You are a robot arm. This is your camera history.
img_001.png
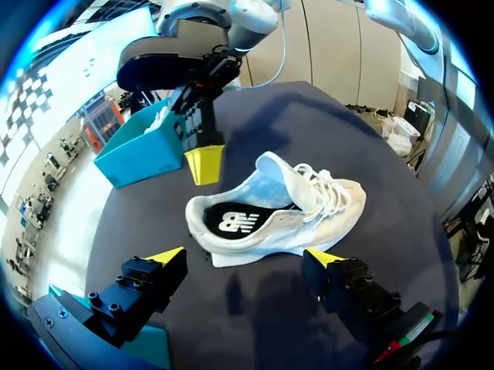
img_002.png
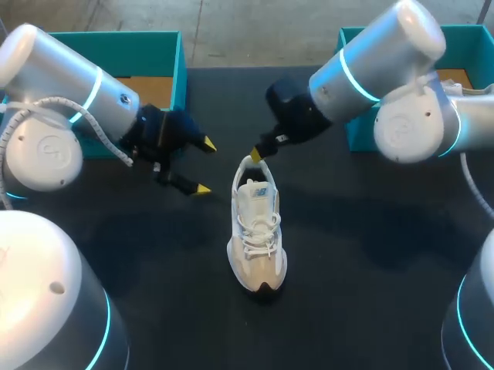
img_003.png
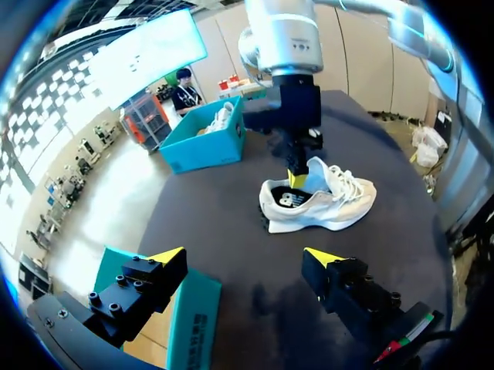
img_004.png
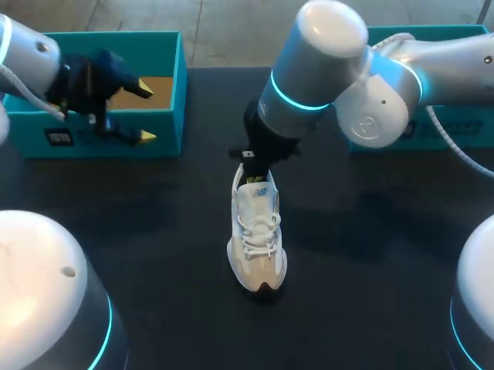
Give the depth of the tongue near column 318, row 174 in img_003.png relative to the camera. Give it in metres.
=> 0.314 metres
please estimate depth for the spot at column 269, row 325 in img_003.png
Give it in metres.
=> 0.234 metres
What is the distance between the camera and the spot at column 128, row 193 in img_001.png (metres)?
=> 0.426 metres
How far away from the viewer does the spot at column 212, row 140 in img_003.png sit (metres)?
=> 0.520 metres
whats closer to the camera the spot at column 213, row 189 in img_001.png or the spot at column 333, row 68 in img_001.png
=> the spot at column 213, row 189 in img_001.png
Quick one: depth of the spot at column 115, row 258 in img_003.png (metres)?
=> 0.312 metres
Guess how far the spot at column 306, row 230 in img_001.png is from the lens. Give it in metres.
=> 0.198 metres
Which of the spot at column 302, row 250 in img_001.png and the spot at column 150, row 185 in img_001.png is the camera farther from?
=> the spot at column 150, row 185 in img_001.png
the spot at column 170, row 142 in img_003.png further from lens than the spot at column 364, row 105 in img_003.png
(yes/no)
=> no
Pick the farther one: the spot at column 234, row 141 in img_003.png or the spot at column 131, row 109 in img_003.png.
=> the spot at column 131, row 109 in img_003.png
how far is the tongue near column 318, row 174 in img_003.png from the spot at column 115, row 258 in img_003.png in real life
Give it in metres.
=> 0.556 metres
